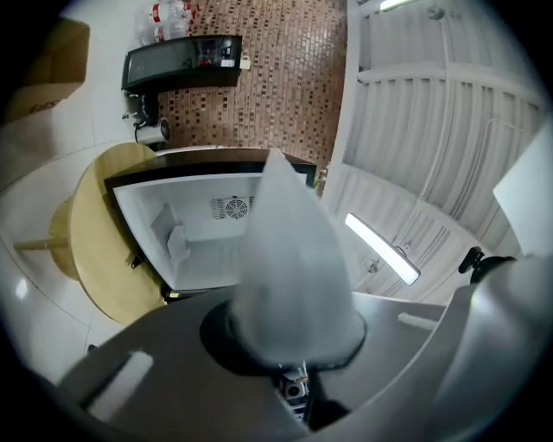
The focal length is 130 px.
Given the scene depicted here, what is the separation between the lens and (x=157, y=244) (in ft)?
0.86

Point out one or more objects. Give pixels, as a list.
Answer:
- round yellow table (95, 251)
